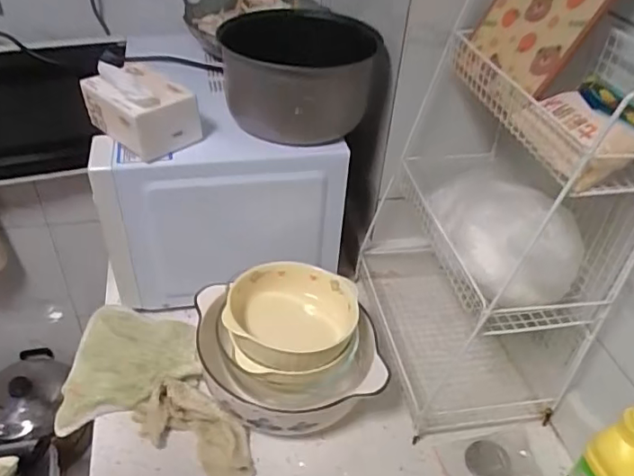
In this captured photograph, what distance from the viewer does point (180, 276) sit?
30.92 inches

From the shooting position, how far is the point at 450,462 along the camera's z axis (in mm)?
659

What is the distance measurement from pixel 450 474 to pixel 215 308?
35.6cm

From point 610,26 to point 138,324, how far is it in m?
0.677

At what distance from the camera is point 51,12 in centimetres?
96.7

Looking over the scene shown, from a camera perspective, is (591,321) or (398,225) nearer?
(591,321)

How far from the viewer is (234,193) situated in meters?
0.713

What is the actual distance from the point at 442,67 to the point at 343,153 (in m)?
0.162

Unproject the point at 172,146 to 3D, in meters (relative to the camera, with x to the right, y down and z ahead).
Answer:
(-0.180, -0.113, 0.679)

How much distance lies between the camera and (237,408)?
61.9 cm

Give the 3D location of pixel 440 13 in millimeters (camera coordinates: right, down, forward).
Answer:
(150, -275, 695)

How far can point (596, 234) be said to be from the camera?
1.947ft

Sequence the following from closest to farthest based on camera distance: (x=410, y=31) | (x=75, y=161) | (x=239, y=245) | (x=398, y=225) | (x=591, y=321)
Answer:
(x=591, y=321), (x=410, y=31), (x=239, y=245), (x=398, y=225), (x=75, y=161)

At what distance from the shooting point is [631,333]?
59.7 centimetres

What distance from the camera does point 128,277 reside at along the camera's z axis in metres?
0.783

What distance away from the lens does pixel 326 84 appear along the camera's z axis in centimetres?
65.9

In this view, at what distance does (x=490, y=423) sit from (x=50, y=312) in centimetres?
113.7

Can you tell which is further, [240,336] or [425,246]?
[425,246]

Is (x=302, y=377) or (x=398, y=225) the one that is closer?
(x=302, y=377)

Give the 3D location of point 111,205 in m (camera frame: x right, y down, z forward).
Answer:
(-0.268, -0.042, 0.708)

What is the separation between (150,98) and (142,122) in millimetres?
31

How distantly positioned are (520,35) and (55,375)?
1373mm

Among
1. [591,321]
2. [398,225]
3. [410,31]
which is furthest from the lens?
[398,225]
